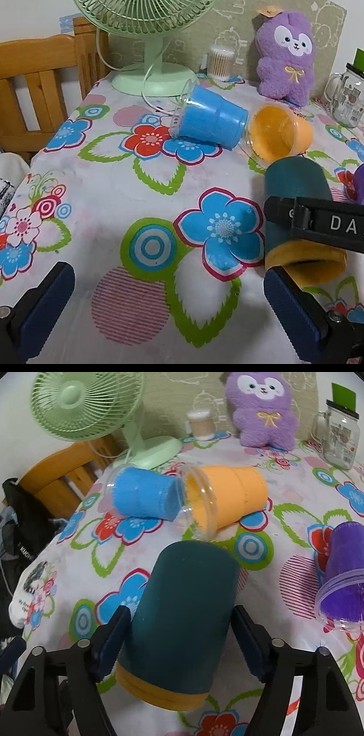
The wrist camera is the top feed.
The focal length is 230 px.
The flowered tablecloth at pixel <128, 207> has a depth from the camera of twenty centimetres.
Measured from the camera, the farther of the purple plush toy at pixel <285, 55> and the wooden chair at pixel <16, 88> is the wooden chair.
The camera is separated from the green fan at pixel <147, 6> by twenty-four centimetres.
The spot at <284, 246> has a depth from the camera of thirteen centimetres.
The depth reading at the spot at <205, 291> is sixteen centimetres.
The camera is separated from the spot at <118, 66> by forty-nine centimetres.
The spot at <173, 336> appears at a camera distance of thirteen centimetres.
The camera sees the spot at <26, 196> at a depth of twenty centimetres.
